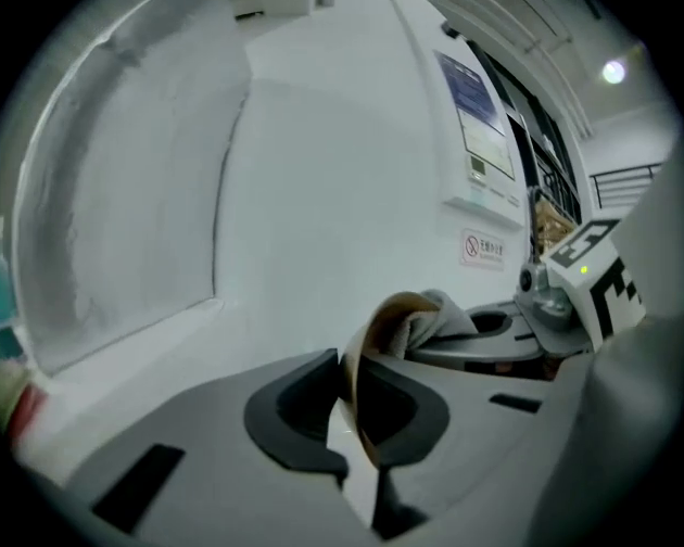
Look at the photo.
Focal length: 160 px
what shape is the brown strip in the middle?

it's a thin band that bends over in a curved arch.

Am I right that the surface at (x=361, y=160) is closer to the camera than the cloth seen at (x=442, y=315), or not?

No.

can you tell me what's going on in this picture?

it's a fisheye view past grey and black gripper parts towards a white wall with signs on it, with a curved brown strip and some greyish fabric in the middle.

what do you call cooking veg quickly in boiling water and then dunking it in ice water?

blanching

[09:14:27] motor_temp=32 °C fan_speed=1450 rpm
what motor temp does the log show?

32 °C

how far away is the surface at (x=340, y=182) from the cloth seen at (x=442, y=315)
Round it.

15 in.

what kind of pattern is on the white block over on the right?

black blocky marker pattern

